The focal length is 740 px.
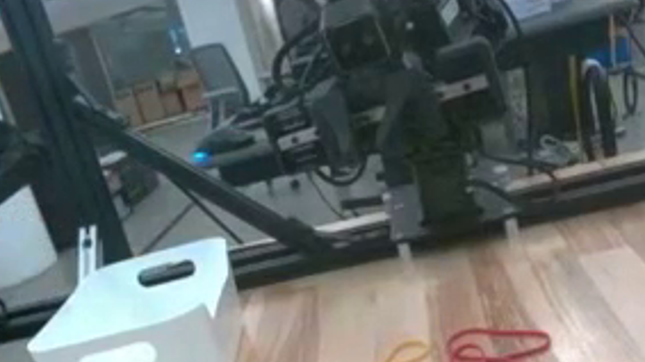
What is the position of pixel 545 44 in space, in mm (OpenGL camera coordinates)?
(369, 222, -1281)

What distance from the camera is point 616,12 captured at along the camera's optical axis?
1.291 meters

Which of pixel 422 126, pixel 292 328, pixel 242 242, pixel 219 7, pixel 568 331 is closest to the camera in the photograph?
pixel 568 331

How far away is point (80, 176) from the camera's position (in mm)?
763

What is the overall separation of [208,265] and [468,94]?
280mm

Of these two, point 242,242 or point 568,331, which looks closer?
point 568,331

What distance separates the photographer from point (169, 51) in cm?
503.4

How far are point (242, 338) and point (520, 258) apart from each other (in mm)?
259

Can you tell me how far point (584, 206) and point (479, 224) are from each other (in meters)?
0.105

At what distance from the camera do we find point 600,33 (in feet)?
4.248

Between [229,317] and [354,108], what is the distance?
0.661 ft

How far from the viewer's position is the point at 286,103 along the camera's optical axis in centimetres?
61.1

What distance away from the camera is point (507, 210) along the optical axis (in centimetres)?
73.0

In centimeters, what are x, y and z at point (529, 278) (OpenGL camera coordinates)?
(17.2, -8.3, -61.9)

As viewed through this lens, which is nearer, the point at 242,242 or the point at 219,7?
the point at 242,242

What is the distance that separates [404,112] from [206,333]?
0.224 metres

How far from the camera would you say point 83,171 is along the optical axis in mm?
763

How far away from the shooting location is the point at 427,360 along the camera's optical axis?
20.53 inches

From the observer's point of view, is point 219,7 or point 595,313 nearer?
point 595,313

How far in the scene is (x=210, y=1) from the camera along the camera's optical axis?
5.038m

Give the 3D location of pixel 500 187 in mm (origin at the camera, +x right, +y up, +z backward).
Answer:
(184, -9, -782)

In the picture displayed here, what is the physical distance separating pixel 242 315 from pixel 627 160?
1.458 feet

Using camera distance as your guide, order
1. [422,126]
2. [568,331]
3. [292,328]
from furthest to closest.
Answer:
[292,328] → [422,126] → [568,331]
